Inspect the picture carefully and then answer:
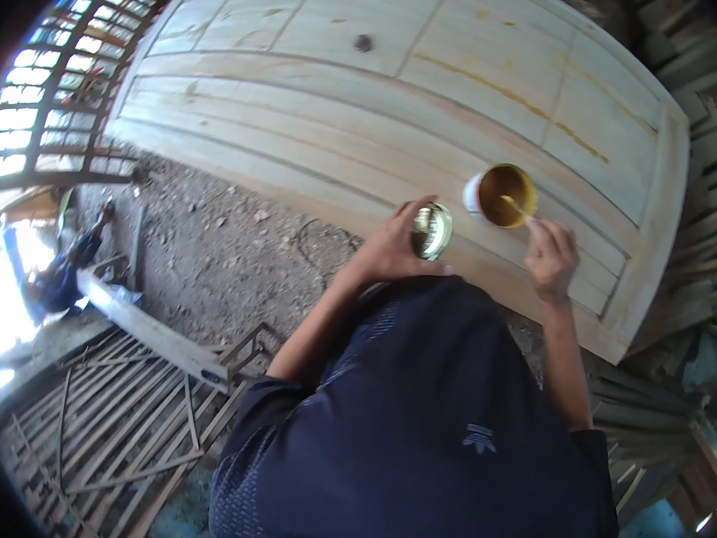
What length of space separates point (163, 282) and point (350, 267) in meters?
2.079

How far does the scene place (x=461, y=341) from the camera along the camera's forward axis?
27.3cm

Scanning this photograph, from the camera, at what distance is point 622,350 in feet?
1.483

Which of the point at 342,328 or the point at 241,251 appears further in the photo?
the point at 241,251

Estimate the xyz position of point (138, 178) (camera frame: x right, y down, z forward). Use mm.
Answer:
(-1706, -698, 1527)

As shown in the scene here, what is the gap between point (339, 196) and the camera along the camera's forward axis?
0.538m

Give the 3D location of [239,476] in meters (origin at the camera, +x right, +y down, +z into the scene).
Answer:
(-0.107, 0.173, 0.168)

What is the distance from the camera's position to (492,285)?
50.5cm

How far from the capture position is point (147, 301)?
1.895 m

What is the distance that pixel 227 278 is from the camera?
5.302ft

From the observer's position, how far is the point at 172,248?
5.580 ft

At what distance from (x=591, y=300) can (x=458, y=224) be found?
0.380 m

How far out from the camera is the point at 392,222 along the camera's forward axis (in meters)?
0.395

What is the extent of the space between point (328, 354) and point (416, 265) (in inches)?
6.95

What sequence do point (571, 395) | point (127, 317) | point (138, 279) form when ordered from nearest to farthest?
point (571, 395)
point (127, 317)
point (138, 279)

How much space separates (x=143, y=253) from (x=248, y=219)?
1215 millimetres

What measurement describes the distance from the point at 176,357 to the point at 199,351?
0.158m

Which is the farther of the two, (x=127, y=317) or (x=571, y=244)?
(x=127, y=317)

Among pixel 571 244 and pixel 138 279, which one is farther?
pixel 138 279

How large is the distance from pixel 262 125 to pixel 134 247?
2107 millimetres

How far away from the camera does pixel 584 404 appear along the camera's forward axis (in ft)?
0.940

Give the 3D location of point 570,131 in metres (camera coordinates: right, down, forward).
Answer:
(0.449, -0.306, 0.407)

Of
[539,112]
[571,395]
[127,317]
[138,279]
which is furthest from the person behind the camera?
[138,279]
